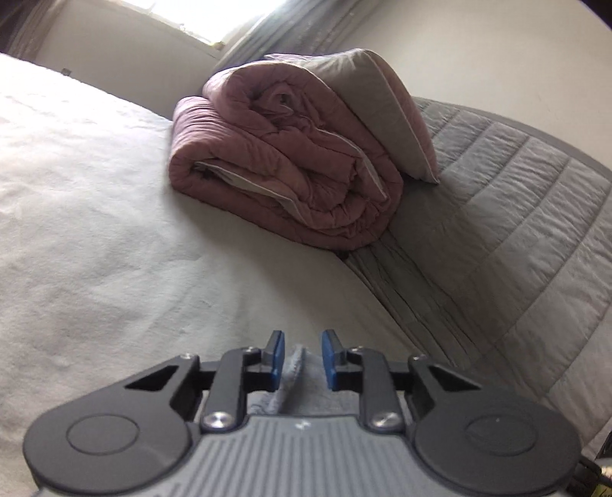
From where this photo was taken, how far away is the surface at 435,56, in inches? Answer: 37.7
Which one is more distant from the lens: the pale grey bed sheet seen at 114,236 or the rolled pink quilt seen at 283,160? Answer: rolled pink quilt
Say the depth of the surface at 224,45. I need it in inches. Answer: 61.5
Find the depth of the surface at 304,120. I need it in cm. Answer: 51.3
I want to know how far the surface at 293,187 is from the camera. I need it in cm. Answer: 55.0
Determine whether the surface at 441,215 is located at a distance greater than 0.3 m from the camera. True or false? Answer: true
